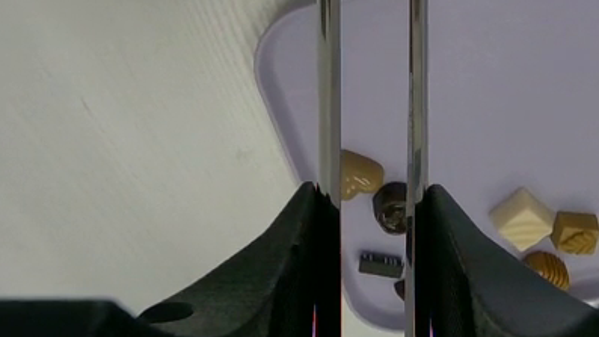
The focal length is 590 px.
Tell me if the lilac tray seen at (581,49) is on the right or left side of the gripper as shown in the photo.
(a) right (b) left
a
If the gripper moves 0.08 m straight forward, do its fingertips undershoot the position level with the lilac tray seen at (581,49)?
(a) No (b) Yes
b
